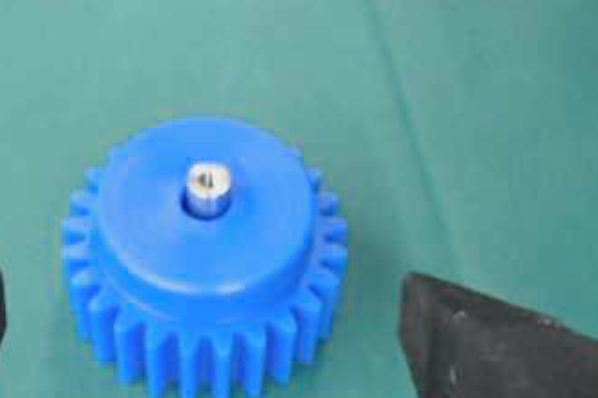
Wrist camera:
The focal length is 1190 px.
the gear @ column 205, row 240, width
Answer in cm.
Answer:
Just about 7.8 centimetres.
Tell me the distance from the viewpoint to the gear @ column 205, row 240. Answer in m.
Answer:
About 0.310 metres.
